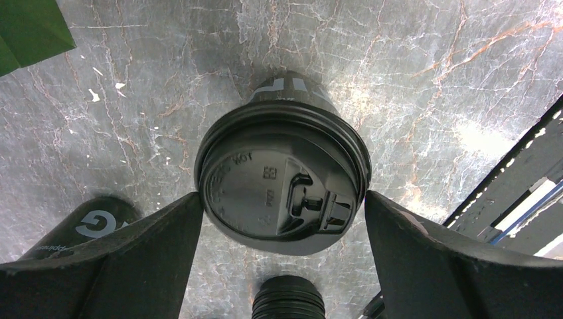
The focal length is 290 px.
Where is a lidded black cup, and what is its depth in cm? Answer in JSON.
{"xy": [279, 187], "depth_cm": 13.8}
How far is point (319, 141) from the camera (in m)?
0.13
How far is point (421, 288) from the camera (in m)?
0.09
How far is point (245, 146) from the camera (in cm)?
13.1
